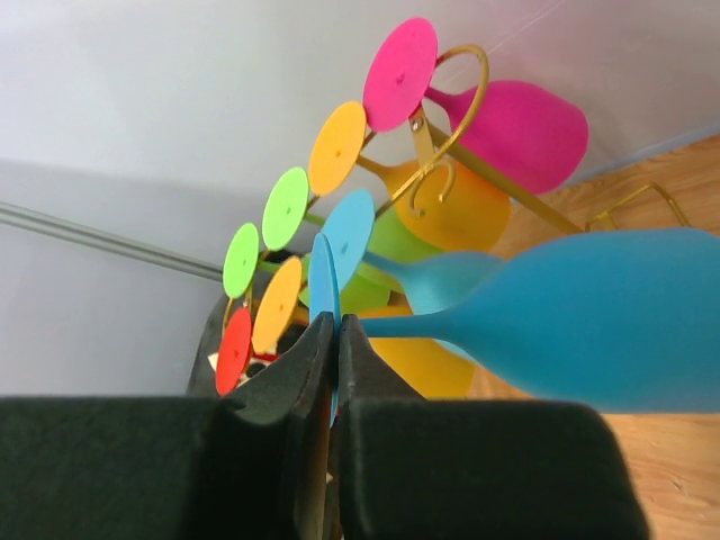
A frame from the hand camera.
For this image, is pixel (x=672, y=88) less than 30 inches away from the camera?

Yep

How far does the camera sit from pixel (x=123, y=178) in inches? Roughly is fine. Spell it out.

Twenty-six inches

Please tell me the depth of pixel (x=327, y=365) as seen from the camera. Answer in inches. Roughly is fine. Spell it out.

Four inches

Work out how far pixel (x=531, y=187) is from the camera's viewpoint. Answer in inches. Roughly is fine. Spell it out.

Fourteen inches

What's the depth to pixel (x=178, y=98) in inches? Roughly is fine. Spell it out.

Nineteen inches

